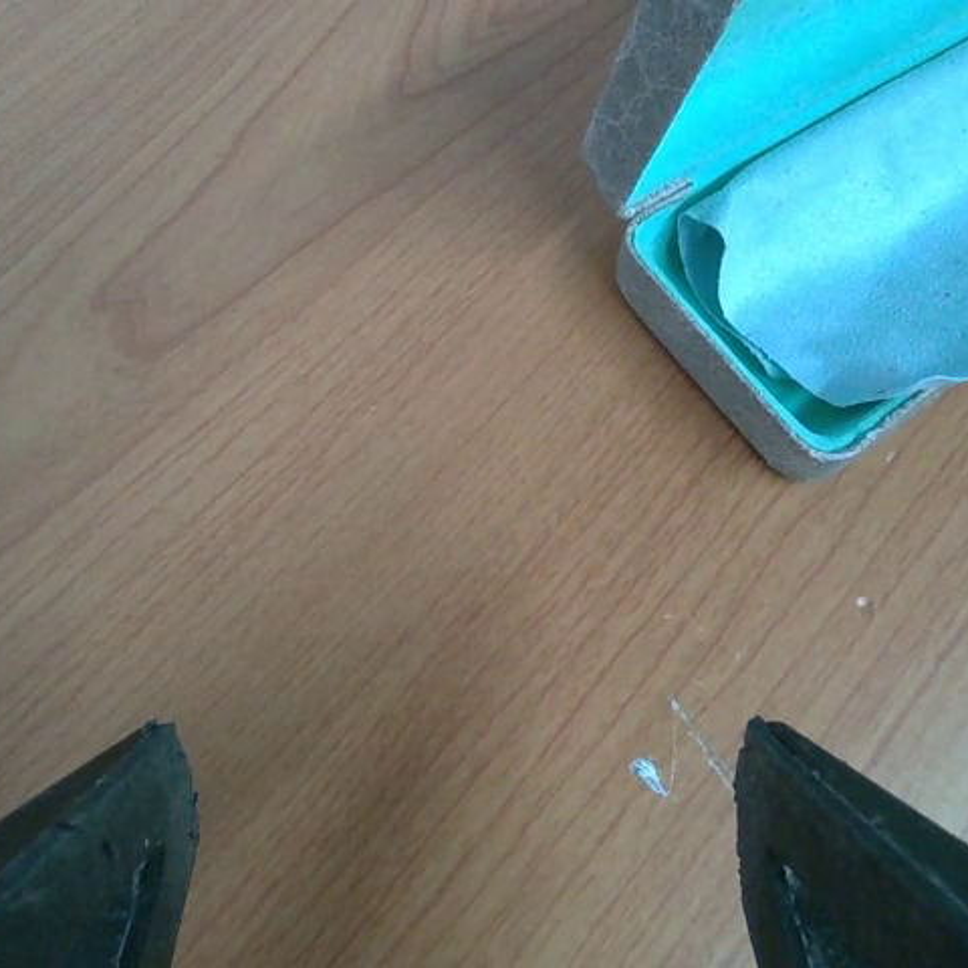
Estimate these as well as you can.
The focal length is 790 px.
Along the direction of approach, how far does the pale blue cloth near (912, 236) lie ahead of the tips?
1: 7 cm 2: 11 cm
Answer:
2
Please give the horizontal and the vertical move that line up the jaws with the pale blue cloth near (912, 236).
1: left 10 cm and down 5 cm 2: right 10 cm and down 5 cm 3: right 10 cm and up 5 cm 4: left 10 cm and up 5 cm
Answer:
3
